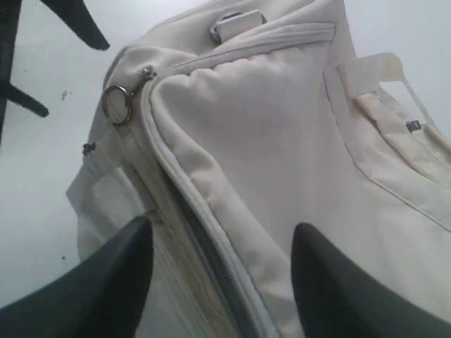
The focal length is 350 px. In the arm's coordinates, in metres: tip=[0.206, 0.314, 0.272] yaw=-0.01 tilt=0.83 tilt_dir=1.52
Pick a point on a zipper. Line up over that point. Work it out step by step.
Zipper: pixel (211, 260)
Going straight down, the gripper lands at: (213, 277)
Offset right in the picture ≈ -0.001 m
Offset up in the picture ≈ 0.008 m
Picture right, in the arm's axes = (cos(yaw), sin(yaw)) = (cos(-0.01), sin(-0.01)) = (1.000, -0.010)
Picture up, in the arm's axes = (-sin(yaw), cos(yaw)) = (0.010, 1.000)
Move = offset right · picture right + offset up · picture up = -0.001 · (1.000, -0.010) + 0.008 · (0.010, 1.000) = (-0.001, 0.008) m
New position = tip + move = (0.206, 0.314) + (-0.001, 0.008) = (0.205, 0.322) m
Length of the move = √((-0.001)² + 0.008²) = 0.008 m
Lined up before moving (within 0.02 m)? 0.008 < 0.02, so yes
